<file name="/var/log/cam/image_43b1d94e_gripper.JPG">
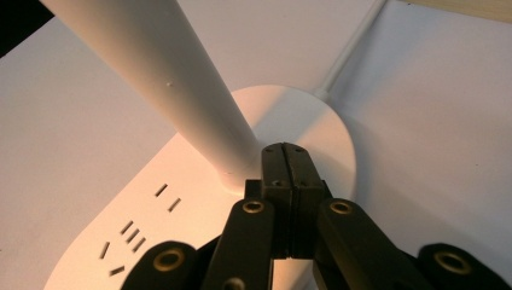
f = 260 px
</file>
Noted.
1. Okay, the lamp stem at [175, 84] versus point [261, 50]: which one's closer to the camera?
lamp stem at [175, 84]
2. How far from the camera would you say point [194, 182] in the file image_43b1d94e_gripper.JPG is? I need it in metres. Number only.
0.131
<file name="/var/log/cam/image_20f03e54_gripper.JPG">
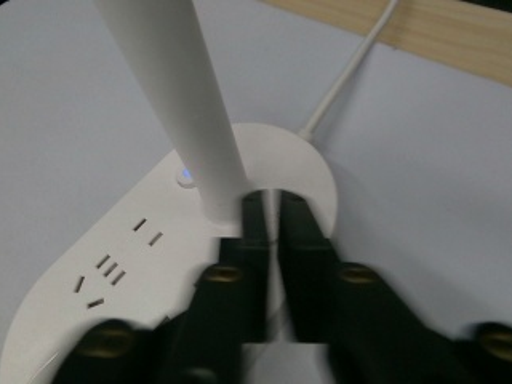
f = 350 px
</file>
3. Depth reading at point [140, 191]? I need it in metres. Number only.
0.178
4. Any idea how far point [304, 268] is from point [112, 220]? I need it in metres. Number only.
0.127
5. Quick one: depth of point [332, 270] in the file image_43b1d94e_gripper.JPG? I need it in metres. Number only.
0.066
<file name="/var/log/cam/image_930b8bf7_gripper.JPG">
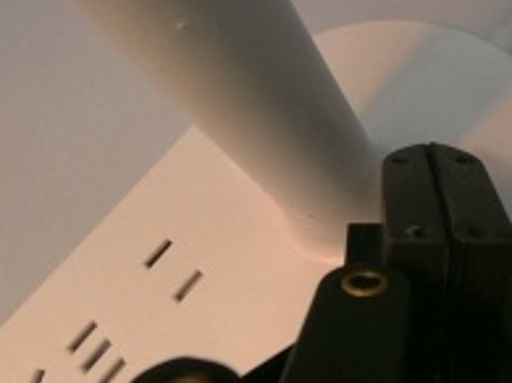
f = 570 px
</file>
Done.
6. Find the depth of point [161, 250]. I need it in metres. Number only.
0.142
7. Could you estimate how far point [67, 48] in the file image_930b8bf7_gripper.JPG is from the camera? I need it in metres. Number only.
0.245
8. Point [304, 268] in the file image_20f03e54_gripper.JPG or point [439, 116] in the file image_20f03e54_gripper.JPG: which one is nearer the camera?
point [304, 268] in the file image_20f03e54_gripper.JPG
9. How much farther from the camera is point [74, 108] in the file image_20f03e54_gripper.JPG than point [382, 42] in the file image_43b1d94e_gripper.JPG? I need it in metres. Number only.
0.093
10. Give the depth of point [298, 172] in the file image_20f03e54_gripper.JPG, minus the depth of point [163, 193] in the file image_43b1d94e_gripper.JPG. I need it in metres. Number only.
0.037
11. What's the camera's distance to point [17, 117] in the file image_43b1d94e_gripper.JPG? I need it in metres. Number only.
0.270
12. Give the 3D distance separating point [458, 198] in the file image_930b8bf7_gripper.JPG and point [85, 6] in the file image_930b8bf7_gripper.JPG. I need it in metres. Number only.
0.053
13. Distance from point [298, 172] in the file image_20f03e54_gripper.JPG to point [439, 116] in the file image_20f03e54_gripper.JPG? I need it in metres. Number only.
0.101
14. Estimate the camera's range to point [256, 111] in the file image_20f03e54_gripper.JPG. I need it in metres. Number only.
0.235
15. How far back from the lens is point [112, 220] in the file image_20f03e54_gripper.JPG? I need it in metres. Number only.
0.172
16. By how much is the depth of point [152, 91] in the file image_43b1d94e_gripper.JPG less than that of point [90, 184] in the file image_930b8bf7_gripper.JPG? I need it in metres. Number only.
0.138
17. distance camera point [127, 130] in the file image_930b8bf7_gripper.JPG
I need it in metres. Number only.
0.209
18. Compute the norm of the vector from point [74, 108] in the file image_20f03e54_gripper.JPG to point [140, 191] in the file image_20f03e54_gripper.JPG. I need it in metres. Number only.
0.140
